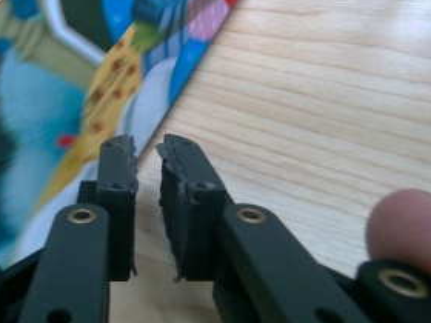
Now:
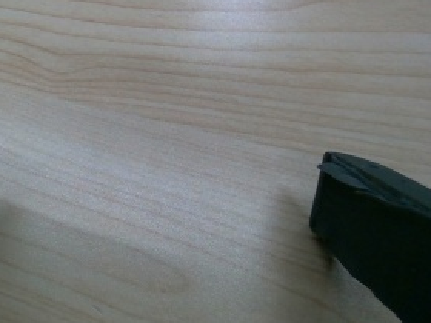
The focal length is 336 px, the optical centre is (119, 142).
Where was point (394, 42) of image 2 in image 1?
out of view
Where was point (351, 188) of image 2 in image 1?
on the gripper
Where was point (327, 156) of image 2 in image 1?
on the gripper
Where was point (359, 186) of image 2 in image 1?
on the gripper
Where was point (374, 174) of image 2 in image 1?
on the gripper
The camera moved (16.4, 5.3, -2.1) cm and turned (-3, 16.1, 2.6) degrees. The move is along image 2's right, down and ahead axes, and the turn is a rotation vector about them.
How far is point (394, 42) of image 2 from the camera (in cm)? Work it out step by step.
Match in image 1: out of view, so can't triangulate
Estimated depth ≈ 12.6 cm
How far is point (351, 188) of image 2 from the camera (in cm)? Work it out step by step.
Match in image 1: it moves with the camera, so can't triangulate
Estimated depth ≈ 7.2 cm
